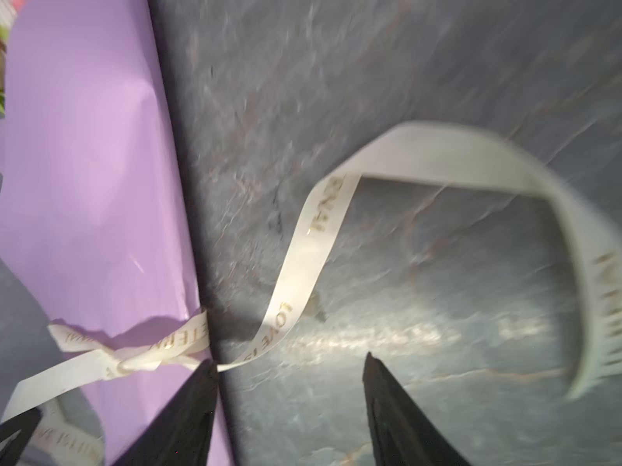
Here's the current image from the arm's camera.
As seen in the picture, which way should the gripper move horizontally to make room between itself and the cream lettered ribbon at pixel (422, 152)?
left
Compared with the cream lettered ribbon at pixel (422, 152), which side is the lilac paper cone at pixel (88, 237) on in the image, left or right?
left
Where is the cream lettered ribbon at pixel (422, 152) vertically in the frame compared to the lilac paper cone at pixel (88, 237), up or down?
up
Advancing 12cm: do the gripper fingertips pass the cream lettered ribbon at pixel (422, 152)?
yes
